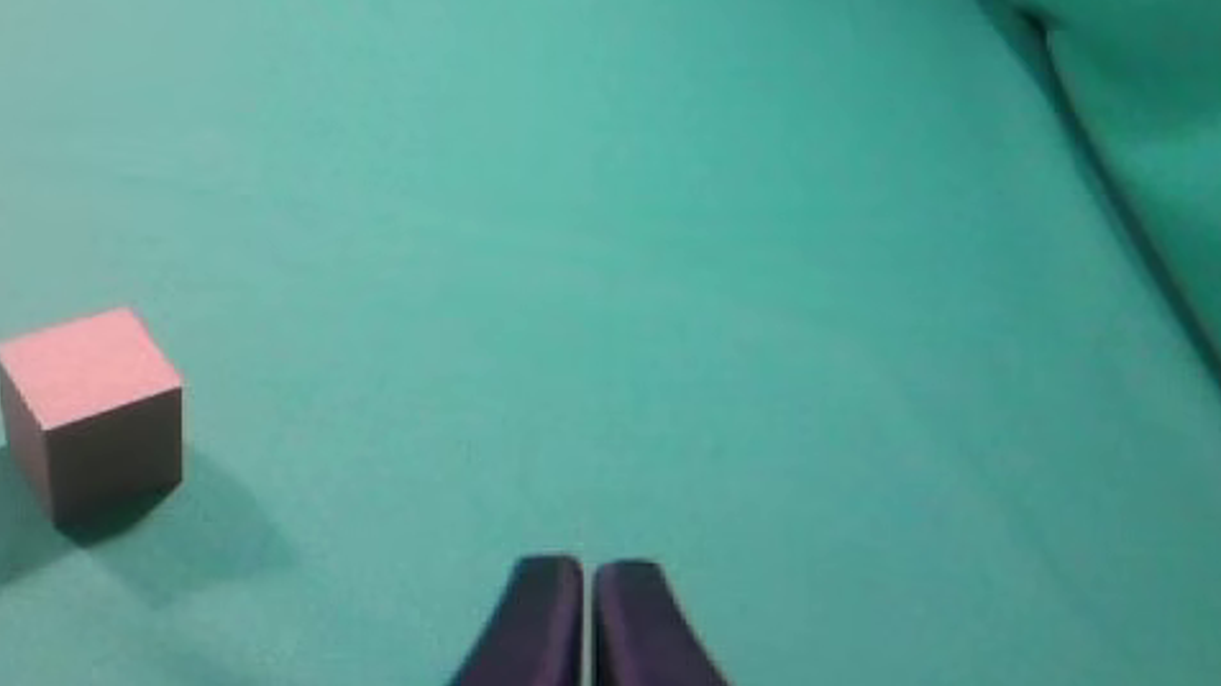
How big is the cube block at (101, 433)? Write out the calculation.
Real size ≈ 4.2 cm
Endpoints: (69, 323), (122, 505)
Size in pixels = sqrt((122 - 69)^2 + (505 - 323)^2) = 190 px
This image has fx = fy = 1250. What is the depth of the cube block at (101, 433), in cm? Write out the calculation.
Distance from the camera = focal length * real size / size in pixels = 1250 * 4.2 / 190 = 27.6 cm
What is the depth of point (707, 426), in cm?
33.3
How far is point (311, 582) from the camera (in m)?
0.274
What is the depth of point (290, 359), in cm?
32.9
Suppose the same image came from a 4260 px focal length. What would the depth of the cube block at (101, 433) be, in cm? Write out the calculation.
Distance from the camera = focal length * real size / size in pixels = 4260 * 4.2 / 190 = 94.2 cm
